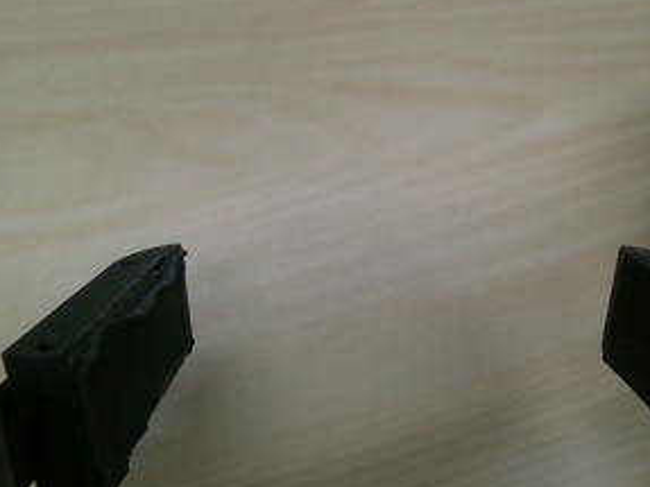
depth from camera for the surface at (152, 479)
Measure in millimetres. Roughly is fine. 100 mm
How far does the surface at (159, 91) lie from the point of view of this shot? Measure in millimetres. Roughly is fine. 147 mm
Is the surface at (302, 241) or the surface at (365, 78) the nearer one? The surface at (302, 241)
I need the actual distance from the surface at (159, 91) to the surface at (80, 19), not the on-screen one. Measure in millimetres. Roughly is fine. 40 mm
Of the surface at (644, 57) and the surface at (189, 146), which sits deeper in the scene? The surface at (644, 57)
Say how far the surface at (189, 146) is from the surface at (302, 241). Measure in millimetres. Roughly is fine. 43 mm
